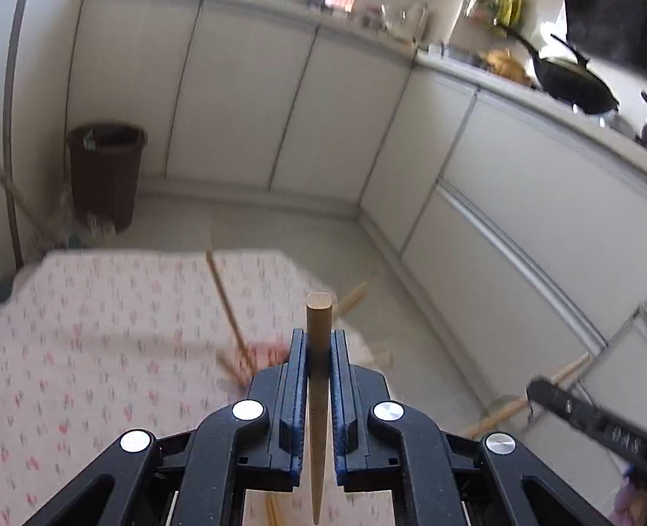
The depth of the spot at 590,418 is 151 millimetres.
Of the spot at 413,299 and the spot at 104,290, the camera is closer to the spot at 104,290.
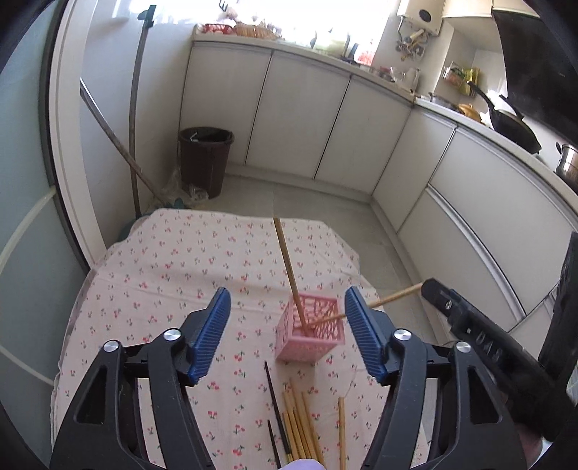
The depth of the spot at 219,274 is 399 millimetres.
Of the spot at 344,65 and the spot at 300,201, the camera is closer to the spot at 344,65.
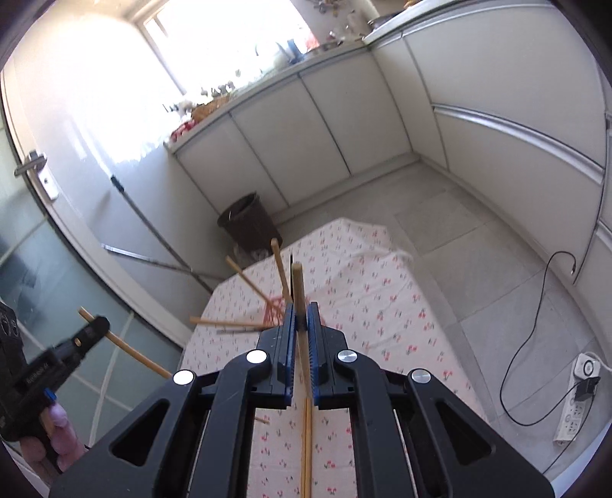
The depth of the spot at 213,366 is 489 millimetres.
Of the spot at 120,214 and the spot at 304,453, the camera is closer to the spot at 304,453.
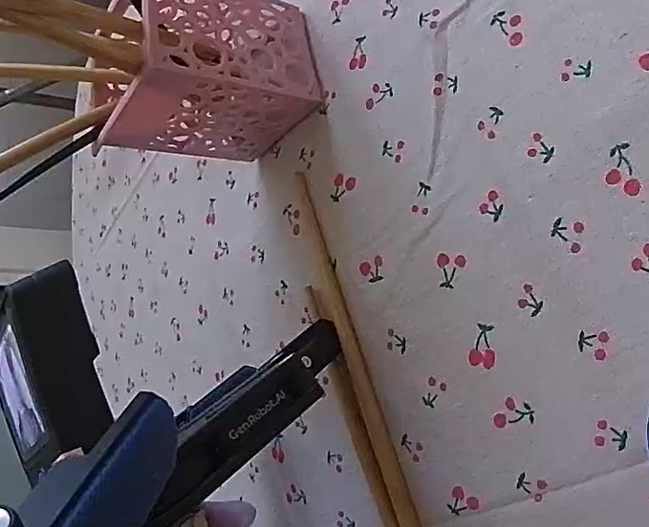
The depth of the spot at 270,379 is 212 millimetres.
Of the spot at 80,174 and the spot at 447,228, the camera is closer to the spot at 447,228.
